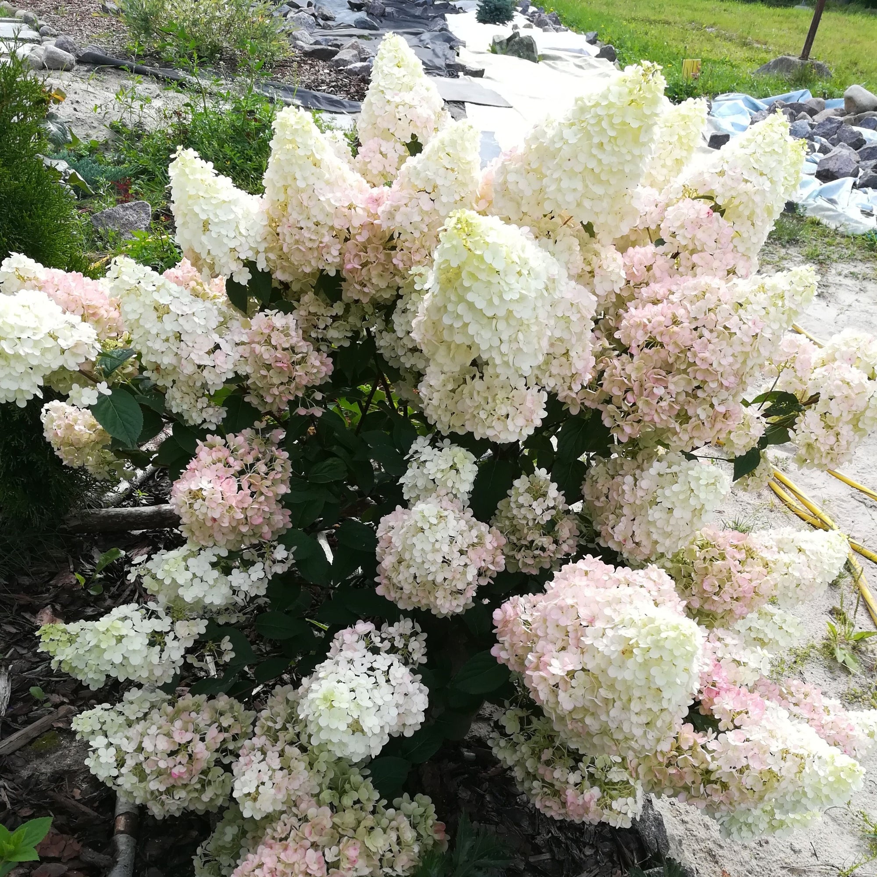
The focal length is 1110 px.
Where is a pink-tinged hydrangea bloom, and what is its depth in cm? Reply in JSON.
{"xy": [605, 655], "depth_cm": 101.8}
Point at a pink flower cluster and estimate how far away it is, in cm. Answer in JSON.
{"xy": [234, 490], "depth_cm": 117.8}
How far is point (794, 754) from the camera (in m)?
1.08
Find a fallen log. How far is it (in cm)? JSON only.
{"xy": [122, 519], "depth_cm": 178.6}
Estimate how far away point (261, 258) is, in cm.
122.7
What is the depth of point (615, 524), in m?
1.25
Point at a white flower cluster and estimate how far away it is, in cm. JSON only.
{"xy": [499, 329], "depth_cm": 108.3}
